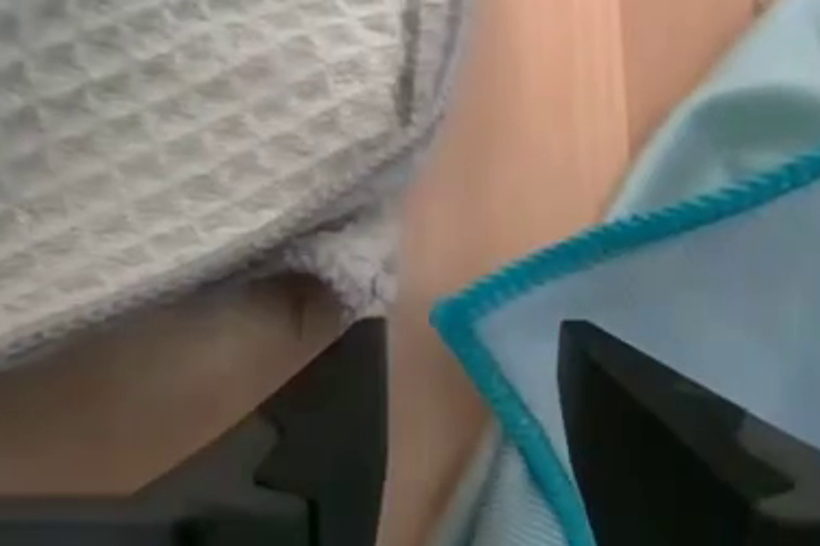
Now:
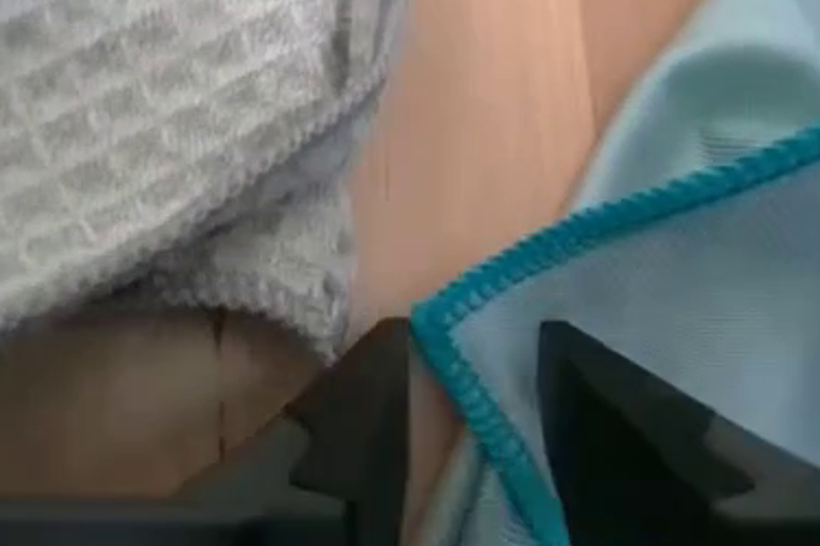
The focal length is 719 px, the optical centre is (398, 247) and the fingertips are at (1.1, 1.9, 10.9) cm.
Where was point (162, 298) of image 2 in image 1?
[258, 284]
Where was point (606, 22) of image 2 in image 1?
[644, 60]
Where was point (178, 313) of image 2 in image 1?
[269, 297]
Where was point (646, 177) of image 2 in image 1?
[673, 198]
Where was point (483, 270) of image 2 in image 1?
[509, 273]
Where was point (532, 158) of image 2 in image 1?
[569, 177]
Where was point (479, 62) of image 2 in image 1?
[526, 93]
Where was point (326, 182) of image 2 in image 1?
[391, 198]
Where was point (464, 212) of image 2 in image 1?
[504, 222]
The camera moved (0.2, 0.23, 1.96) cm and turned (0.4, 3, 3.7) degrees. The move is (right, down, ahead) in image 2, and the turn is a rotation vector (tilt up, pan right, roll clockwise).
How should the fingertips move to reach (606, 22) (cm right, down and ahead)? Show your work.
In image 1: (644, 60)
Lens distortion: small
Corrected for the turn = (644, 60) rotated by (-0.4, -3, -3.7) degrees = (590, 54)
Parallax in y = 54 - 22 = 32 px
Pixels from centre = 54 - 247 = -193 px
Depth = (focal length * move down - pixels from centre * move ahead) / parallax = (719 * 0.23 - (-193) * 1.96) / 32 = (165.37 - (-378.28)) / 32 = 543.65 / 32 = 17.0 cm
Right of the camera = (x - centre x) * depth / focal length = (606 - 398) * 17.0 / 719 = 4.9 cm
Down from the camera = (y - centre y) * depth / focal length = (22 - 247) * 17.0 / 719 = -5.3 cm
From the fingertips = (right, down, depth) - fingertips = (4.9, -5.3, 17.0) - (1.1, 1.9, 10.9) = (3.8, -7.2, 6.1) cm
If I closed now, would that point be between the fingertips? no
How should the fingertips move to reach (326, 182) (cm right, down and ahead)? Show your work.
In image 1: (391, 198)
Lens distortion: small
Corrected for the turn = (391, 198) rotated by (-0.4, -3, -3.7) degrees = (350, 205)
Parallax in x = 350 - 326 = 24 px
Pixels from centre = 350 - 398 = -48 px
Depth = (focal length * move right - pixels from centre * move ahead) / parallax = (719 * 0.2 - (-48) * 1.96) / 24 = (143.8 - (-94.08)) / 24 = 237.88 / 24 = 9.9 cm
Right of the camera = (x - centre x) * depth / focal length = (326 - 398) * 9.9 / 719 = -1.0 cm
Down from the camera = (y - centre y) * depth / focal length = (182 - 247) * 9.9 / 719 = -0.9 cm
From the fingertips = (right, down, depth) - fingertips = (-1.0, -0.9, 9.9) - (1.1, 1.9, 10.9) = (-2.1, -2.8, -1.0) cm
If I closed now, would that point be between the fingertips? no
